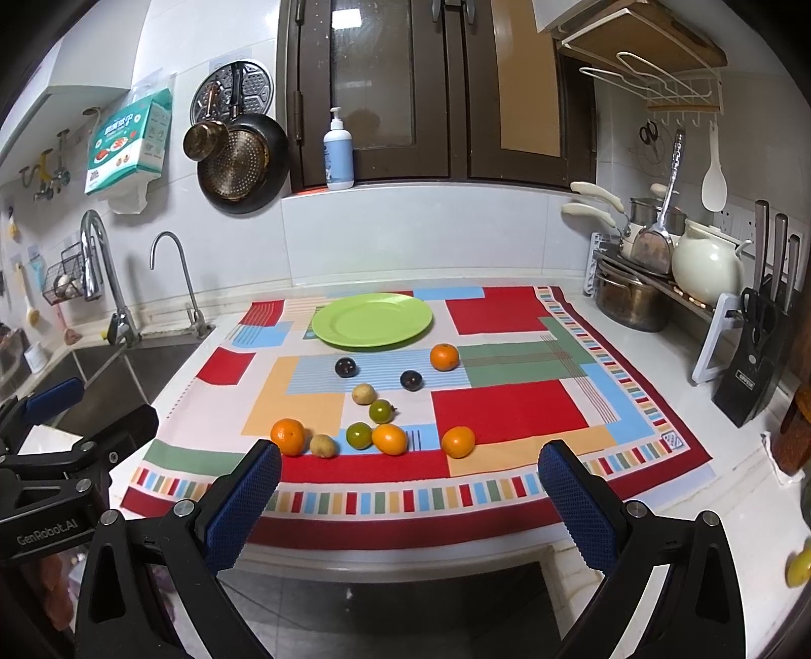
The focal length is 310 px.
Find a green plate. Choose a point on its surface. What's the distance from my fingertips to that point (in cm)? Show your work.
Where the fingertips would meet: pixel (412, 434), depth ≈ 12.9 cm
Green plate: pixel (373, 319), depth ≈ 58.7 cm
Forward = object depth - fingertip depth = 58.7 - 12.9 = 45.8 cm
Right of the fingertips ≈ -7.1 cm
Down from the fingertips ≈ -9.2 cm
Straight-line distance = √(forward² + right² + down²) = √(45.8² + (-7.1)² + (-9.2)²) = 47.3 cm
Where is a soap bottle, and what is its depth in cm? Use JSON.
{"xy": [339, 166], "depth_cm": 55.1}
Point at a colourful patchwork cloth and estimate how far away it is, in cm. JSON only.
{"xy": [536, 376], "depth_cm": 42.2}
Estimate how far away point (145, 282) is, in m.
0.613
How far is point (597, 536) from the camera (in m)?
0.061
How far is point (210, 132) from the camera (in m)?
0.394
